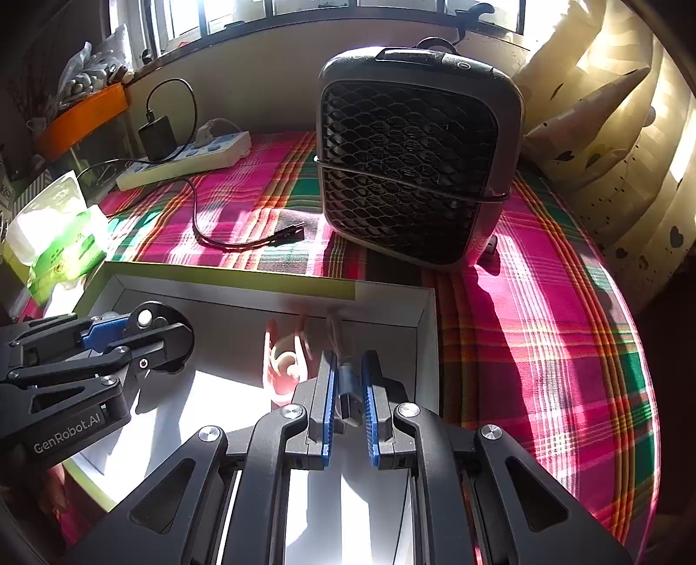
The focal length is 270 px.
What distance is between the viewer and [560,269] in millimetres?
177

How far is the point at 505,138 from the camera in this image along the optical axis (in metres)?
0.090

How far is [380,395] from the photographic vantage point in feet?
0.282

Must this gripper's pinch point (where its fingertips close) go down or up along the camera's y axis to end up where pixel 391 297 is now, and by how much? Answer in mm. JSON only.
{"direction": "up", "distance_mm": 34}

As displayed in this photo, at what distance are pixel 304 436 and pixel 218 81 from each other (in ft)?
1.824

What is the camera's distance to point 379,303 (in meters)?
0.136

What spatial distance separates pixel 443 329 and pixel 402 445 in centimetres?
9.5

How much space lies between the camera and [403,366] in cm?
13.4

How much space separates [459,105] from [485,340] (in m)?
0.127

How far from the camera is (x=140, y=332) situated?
12.2 centimetres

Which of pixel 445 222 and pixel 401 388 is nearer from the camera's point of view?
pixel 401 388

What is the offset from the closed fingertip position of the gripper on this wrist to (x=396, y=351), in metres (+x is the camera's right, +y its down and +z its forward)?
(0.026, -0.004, 0.010)

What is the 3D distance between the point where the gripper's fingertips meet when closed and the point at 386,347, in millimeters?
24

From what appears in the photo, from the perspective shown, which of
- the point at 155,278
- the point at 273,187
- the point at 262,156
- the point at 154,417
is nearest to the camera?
the point at 154,417

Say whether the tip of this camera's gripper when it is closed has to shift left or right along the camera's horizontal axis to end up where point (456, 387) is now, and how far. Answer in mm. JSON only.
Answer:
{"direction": "right", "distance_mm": 58}

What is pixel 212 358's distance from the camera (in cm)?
14.0

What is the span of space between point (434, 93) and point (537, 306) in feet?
0.503

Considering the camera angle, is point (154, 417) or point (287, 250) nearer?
point (154, 417)

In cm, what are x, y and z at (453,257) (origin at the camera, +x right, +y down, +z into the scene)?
(6.4, -2.0, 14.8)

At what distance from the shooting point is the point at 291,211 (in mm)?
221

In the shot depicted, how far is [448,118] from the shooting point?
9.6cm

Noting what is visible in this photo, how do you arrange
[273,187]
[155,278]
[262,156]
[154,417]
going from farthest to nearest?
1. [262,156]
2. [273,187]
3. [155,278]
4. [154,417]

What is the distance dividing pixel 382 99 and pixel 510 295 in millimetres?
148

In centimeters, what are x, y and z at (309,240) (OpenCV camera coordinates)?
(-2.7, -3.9, 20.0)

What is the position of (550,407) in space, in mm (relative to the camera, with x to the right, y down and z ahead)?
(119, 68, 112)

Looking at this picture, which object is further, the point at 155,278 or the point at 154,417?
the point at 155,278
